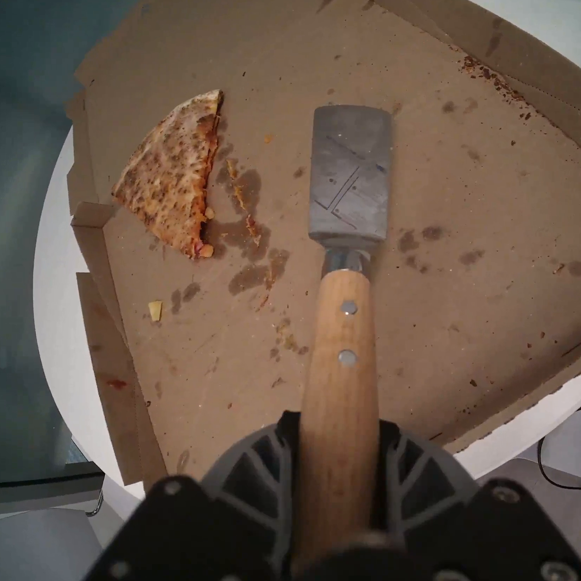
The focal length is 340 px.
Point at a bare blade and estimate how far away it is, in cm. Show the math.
Location: (350, 176)
Endpoints: (311, 177), (390, 180)
Apparent span = √((390 − 311)² + (180 − 177)²) = 79 px
Real span ≈ 5.2 cm
Depth = focal length × real span ÷ apparent span = 340 × 5.2 ÷ 79 = 22.4 cm
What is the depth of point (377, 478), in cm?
9.7
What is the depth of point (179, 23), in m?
0.433
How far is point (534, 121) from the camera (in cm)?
20.8
